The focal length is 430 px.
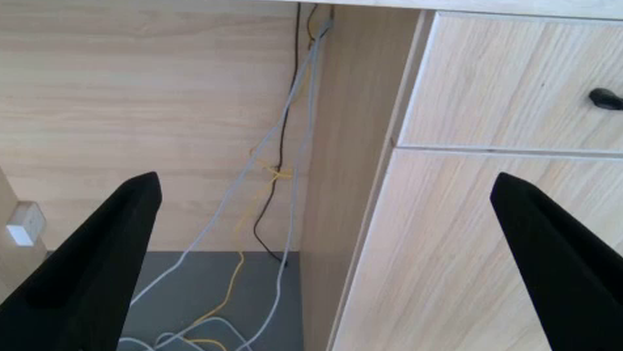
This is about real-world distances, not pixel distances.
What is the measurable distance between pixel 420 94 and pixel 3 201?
3.413 ft

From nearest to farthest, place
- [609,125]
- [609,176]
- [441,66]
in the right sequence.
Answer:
1. [441,66]
2. [609,125]
3. [609,176]

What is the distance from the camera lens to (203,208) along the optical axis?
1133 millimetres

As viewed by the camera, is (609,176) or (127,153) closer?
(609,176)

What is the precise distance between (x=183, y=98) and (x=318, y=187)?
345 millimetres

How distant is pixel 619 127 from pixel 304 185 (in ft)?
2.431

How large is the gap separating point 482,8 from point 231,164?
787 mm

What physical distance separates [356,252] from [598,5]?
0.326 m

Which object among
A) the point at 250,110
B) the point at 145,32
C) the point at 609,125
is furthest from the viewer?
the point at 250,110

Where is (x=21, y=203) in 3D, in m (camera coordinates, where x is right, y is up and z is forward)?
(-0.717, -0.070, 1.068)

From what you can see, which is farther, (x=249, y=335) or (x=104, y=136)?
(x=249, y=335)

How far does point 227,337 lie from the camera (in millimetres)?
1071

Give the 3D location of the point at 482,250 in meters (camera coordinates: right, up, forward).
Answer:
(0.198, -0.089, 0.514)

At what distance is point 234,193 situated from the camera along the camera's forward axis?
1101 millimetres

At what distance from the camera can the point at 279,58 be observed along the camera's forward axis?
2.847ft

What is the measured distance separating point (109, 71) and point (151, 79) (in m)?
0.080

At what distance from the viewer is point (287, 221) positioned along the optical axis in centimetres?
117.5

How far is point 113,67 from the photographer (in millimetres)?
867

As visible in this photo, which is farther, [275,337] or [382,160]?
[275,337]

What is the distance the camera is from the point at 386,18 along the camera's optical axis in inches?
16.49

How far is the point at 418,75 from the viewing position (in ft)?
1.149

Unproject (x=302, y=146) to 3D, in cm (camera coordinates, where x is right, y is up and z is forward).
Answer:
(-1.9, 6.3, 99.3)

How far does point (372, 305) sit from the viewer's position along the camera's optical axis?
0.591m
